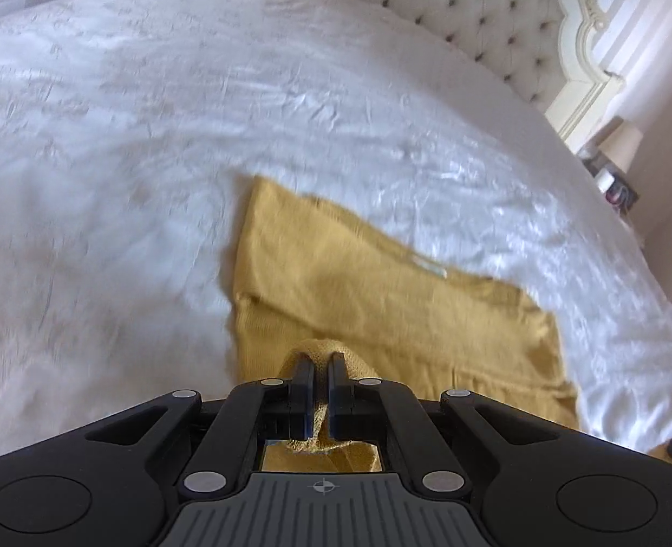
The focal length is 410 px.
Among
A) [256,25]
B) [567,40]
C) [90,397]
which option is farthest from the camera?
[567,40]

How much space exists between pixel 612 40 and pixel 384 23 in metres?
1.172

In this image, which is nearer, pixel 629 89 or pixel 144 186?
pixel 144 186

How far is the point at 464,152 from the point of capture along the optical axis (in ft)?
2.823

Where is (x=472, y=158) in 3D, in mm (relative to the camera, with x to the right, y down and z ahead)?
(312, -260, 853)

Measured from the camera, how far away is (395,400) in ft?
0.307

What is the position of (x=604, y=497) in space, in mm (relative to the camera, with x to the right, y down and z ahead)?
(46, 38, 49)

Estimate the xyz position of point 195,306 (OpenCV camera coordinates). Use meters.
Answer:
(-0.106, 0.025, 0.290)

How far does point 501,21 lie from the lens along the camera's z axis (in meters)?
1.377

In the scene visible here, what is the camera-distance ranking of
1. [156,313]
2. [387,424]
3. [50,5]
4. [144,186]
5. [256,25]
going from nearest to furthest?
[387,424]
[156,313]
[144,186]
[50,5]
[256,25]

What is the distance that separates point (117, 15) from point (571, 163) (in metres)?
1.506

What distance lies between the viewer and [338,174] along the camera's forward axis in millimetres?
503

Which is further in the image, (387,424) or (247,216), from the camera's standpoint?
(247,216)

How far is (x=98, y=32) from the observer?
1.581ft

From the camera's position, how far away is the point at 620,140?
62.55 inches

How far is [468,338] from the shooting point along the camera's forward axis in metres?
0.408

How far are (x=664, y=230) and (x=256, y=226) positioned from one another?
8.297 feet

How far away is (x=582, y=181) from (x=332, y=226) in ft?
4.173

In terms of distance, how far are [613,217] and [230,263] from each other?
1.381 meters

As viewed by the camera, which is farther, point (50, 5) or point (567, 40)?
point (567, 40)

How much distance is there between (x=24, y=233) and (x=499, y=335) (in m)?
0.486

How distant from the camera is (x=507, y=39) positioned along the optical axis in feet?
4.677

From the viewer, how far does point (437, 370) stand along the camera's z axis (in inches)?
14.20
